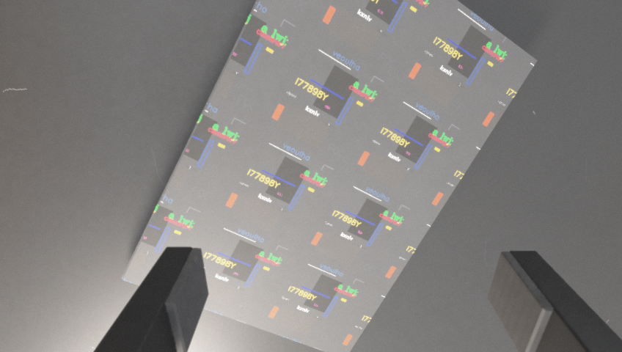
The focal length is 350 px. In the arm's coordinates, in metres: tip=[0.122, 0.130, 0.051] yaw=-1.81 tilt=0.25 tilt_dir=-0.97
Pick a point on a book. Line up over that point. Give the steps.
Book: at (330, 157)
Where the gripper would land: (303, 179)
Offset right in the picture ≈ 0.015 m
Offset up in the picture ≈ 0.012 m
Picture right, in the arm's axes = (cos(yaw), sin(yaw)) = (cos(-1.81), sin(-1.81)) = (-0.237, -0.972)
Picture up, in the arm's axes = (-sin(yaw), cos(yaw)) = (0.972, -0.237)
Move = offset right × picture right + offset up × picture up = 0.015 × (-0.237, -0.972) + 0.012 × (0.972, -0.237) = (0.008, -0.017) m
New position = tip + move = (0.122, 0.130) + (0.008, -0.017) = (0.130, 0.113) m
Length of the move = √(0.008² + (-0.017)²) = 0.019 m
Lined up already (within 0.02 m)? 0.019 < 0.02, so yes
